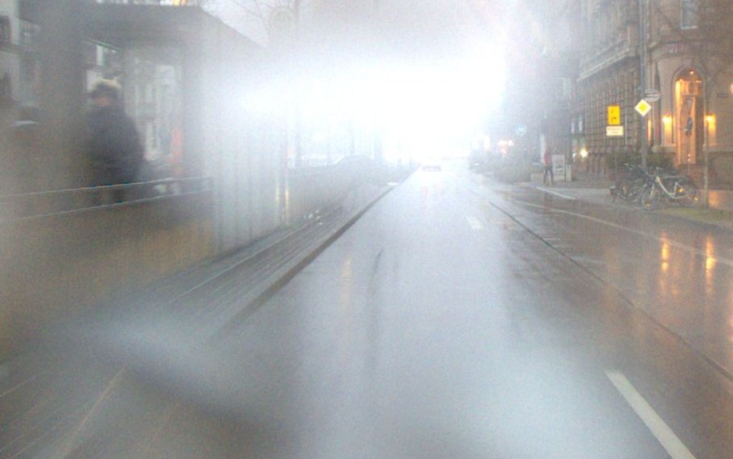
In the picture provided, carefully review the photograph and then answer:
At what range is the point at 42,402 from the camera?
23.7ft

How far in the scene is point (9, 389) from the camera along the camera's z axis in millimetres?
6960

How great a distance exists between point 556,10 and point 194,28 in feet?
108

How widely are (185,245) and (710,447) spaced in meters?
6.28

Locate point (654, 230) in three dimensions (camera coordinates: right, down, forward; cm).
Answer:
(981, 6, 4362)

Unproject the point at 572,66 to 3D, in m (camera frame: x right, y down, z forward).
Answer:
(7.06, -5.31, 43.73)

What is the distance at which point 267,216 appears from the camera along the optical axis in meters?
18.7

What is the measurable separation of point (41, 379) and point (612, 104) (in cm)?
3962

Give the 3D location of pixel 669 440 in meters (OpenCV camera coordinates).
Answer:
(1.65, 1.09, 7.02)

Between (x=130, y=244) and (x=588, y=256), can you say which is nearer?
(x=130, y=244)

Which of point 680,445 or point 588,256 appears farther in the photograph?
point 588,256

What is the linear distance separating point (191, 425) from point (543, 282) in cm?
3902

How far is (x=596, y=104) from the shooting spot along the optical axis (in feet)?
149

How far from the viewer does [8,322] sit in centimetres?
724

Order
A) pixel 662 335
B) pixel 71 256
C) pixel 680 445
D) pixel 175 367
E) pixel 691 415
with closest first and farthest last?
pixel 680 445 → pixel 691 415 → pixel 71 256 → pixel 175 367 → pixel 662 335

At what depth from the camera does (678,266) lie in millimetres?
43516

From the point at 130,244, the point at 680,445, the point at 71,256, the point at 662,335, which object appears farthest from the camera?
the point at 662,335

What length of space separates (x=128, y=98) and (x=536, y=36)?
33396 mm

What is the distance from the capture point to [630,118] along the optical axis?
43565mm

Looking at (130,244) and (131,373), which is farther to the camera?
(130,244)

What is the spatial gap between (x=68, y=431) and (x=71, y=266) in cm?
198

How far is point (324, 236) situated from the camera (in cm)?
2222

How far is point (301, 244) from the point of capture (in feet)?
65.2
